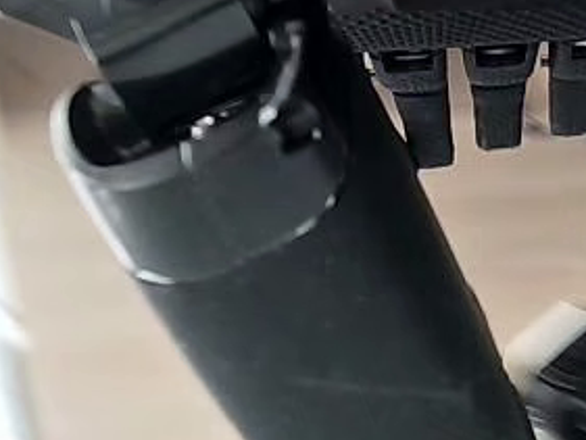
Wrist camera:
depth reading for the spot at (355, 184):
2.5in
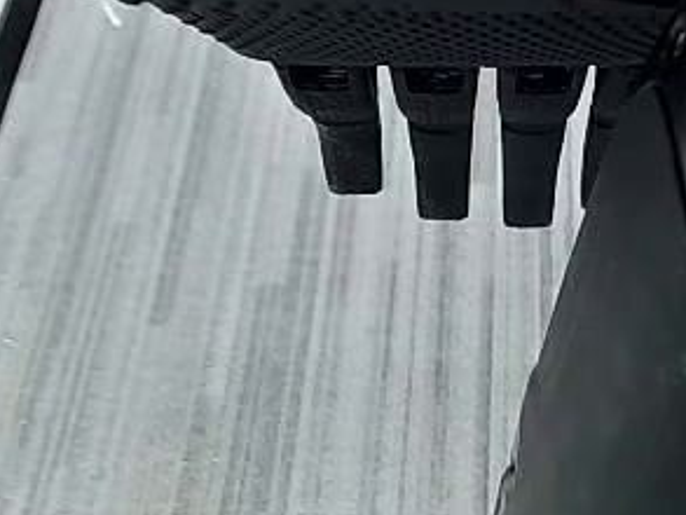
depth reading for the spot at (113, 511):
25.6in
